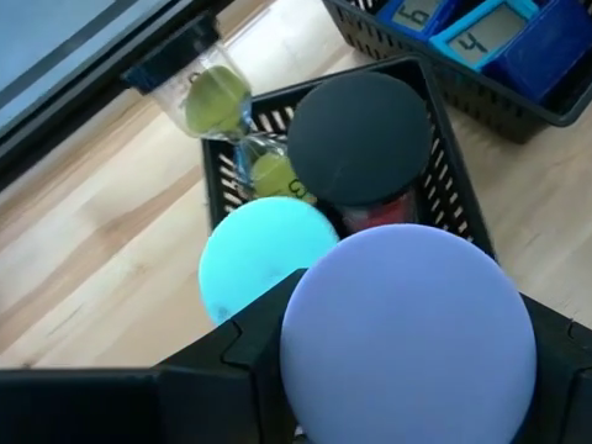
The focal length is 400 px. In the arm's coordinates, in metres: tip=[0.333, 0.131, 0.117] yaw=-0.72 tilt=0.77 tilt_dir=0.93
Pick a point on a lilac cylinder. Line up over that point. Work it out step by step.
Lilac cylinder: pixel (407, 332)
Going straight down, the gripper lands at: (386, 295)
Offset right in the image ≈ 0.003 m
Offset up in the image ≈ -0.016 m
Image right, in the arm's axes = (cos(yaw), sin(yaw)) = (cos(-0.72), sin(-0.72)) = (0.752, -0.659)
Image up, in the arm's axes = (-sin(yaw), cos(yaw)) = (0.659, 0.752)
Move = offset right × image right + offset up × image up = 0.003 × (0.752, -0.659) + (-0.016) × (0.659, 0.752) = (-0.008, -0.014) m
New position = tip + move = (0.333, 0.131) + (-0.008, -0.014) = (0.325, 0.117) m
Length of the move = √((-0.008)² + (-0.014)²) = 0.016 m
Lined up already (within 0.02 m)? 0.016 < 0.02, so yes
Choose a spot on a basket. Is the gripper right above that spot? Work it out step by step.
Basket: pixel (458, 185)
Going straight down, the gripper lands at: (386, 295)
Offset right in the image ≈ 0.033 m
Offset up in the image ≈ 0.058 m
Image right, in the arm's axes = (cos(yaw), sin(yaw)) = (cos(-0.72), sin(-0.72)) = (0.752, -0.659)
Image up, in the arm's axes = (-sin(yaw), cos(yaw)) = (0.659, 0.752)
Move = offset right × image right + offset up × image up = 0.033 × (0.752, -0.659) + 0.058 × (0.659, 0.752) = (0.063, 0.022) m
New position = tip + move = (0.333, 0.131) + (0.063, 0.022) = (0.396, 0.153) m
Length of the move = √(0.063² + 0.022²) = 0.067 m
Lined up (within 0.02 m)? 0.067 ≥ 0.02, so no
